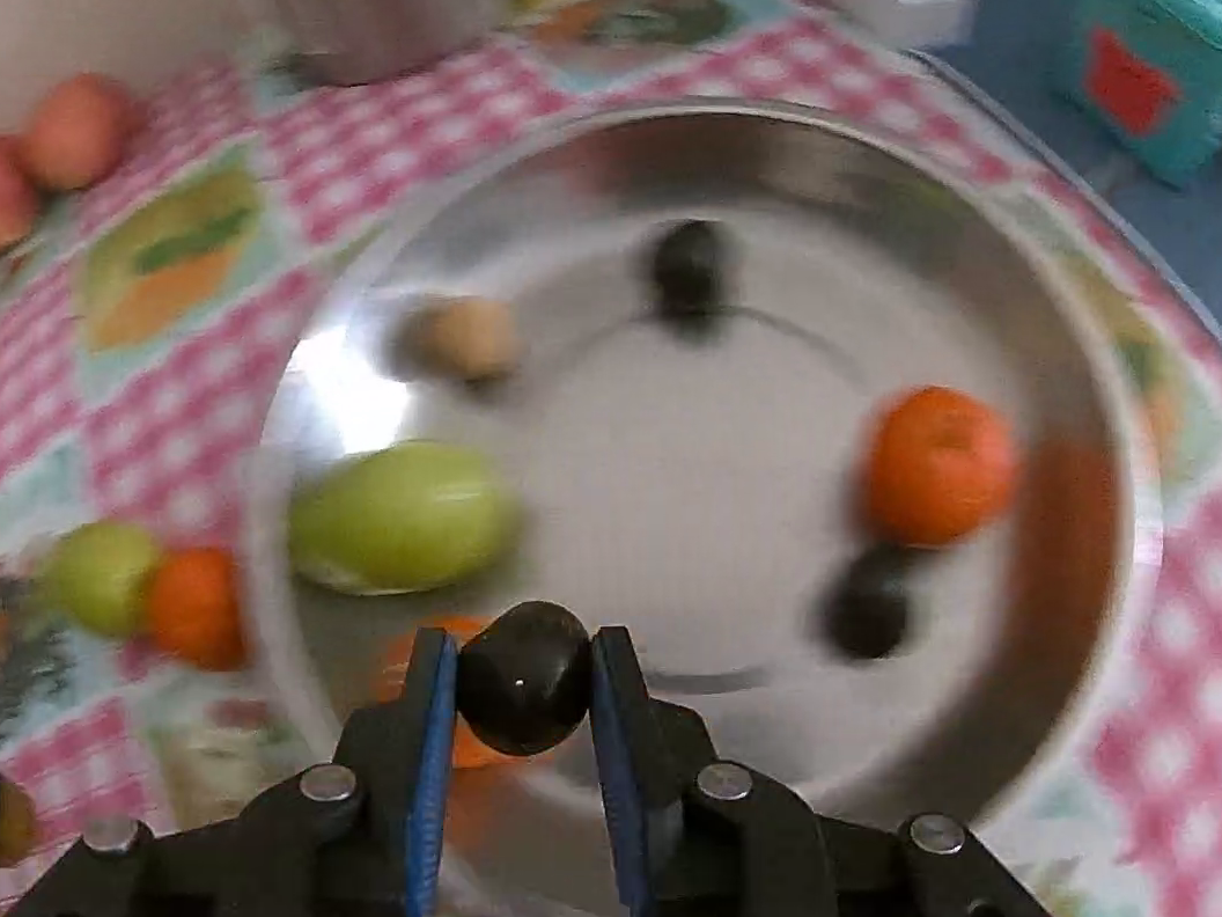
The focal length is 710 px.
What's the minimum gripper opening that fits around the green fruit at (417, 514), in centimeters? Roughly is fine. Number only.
4
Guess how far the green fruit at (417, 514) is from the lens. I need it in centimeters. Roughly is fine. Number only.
17
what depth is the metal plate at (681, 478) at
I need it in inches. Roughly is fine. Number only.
8
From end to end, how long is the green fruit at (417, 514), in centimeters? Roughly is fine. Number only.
6
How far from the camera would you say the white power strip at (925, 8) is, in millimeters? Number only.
215
